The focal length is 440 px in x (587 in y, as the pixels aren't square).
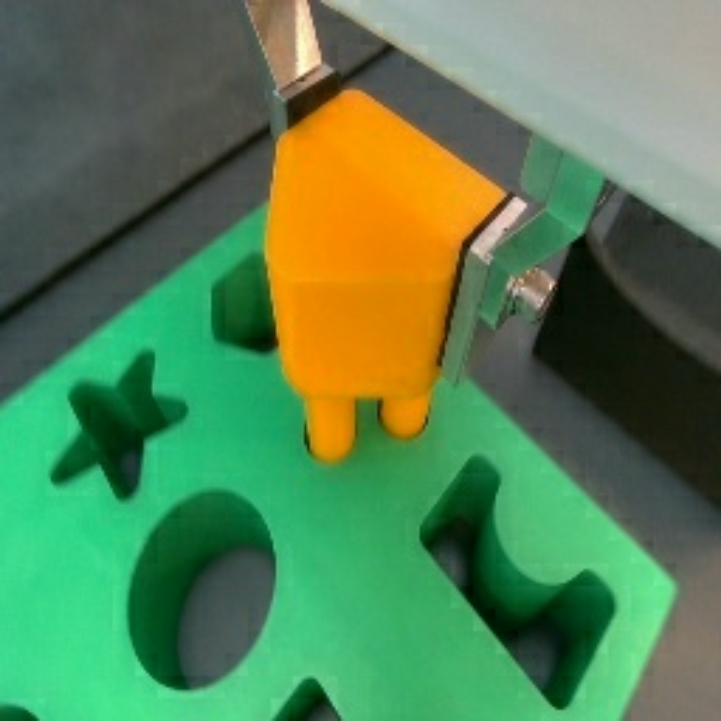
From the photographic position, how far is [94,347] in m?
0.213

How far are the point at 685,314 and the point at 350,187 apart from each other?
250mm

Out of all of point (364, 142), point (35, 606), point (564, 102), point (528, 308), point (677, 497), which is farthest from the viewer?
point (677, 497)

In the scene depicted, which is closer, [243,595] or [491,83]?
[491,83]

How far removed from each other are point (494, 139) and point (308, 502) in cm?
30.1

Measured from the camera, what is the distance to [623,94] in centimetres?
6.1

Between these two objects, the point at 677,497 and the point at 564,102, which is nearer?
the point at 564,102

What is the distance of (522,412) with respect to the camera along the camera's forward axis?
250mm

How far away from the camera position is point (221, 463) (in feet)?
0.602

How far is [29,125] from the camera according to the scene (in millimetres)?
279

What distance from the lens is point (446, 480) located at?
0.179 meters

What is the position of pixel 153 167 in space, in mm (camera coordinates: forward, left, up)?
(328, 149, 110)

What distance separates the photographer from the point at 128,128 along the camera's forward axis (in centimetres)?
31.3

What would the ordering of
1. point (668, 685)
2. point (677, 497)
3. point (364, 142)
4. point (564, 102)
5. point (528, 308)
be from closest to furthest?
point (564, 102) → point (528, 308) → point (364, 142) → point (668, 685) → point (677, 497)

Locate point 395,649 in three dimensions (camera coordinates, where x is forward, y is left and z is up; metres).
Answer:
(0.151, -0.015, -0.074)

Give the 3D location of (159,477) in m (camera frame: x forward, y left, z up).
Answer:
(0.181, 0.079, -0.035)

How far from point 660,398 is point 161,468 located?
0.775 feet

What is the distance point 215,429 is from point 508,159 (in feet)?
0.951

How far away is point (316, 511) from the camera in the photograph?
6.83 inches

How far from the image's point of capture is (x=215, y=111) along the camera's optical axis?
0.350 m

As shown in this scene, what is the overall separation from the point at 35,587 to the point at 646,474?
28.2 centimetres

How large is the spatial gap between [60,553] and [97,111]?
23.6cm

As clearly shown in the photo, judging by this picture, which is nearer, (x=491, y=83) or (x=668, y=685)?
(x=491, y=83)
